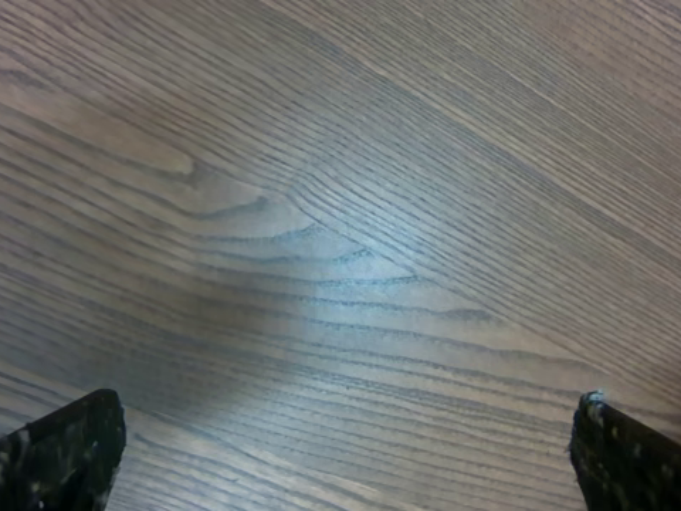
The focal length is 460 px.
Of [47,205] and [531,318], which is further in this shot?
[531,318]

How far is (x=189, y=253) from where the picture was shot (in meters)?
0.23

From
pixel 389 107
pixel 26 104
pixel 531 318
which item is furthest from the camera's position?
pixel 531 318

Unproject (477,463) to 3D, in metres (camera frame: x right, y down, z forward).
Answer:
(0.082, 0.125, 0.272)

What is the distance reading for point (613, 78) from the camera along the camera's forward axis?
0.947 ft

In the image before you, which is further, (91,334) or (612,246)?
(612,246)

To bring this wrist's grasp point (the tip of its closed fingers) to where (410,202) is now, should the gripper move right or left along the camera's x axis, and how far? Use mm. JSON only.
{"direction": "right", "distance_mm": 37}

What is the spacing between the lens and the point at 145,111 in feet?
0.74

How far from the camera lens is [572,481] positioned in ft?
0.95

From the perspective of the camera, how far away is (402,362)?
0.851 ft

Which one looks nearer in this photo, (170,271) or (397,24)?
(170,271)

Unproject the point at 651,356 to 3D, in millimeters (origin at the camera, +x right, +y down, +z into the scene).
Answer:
(210, 68, 302)

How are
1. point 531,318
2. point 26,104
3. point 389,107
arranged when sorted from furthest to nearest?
point 531,318 > point 389,107 > point 26,104

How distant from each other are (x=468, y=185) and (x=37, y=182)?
22.0 centimetres

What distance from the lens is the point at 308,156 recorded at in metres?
0.24

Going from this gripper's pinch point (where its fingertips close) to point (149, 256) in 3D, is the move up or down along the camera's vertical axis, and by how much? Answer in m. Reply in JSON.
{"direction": "up", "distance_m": 0.034}

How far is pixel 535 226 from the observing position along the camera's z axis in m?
0.28

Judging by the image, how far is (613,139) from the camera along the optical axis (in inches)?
11.42

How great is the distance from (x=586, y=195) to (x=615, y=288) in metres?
0.07

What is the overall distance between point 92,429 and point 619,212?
313 millimetres

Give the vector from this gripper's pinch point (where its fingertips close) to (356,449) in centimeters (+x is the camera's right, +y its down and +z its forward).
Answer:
(0.7, 7.3, 15.9)

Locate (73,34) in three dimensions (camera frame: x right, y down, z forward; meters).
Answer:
(-0.124, -0.103, 0.217)

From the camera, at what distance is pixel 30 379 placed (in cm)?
21.6

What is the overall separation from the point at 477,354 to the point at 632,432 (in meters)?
0.20

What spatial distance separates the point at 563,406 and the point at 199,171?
0.848 feet

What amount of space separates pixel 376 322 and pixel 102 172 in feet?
0.52

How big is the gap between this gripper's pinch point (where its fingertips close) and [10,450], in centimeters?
5.7
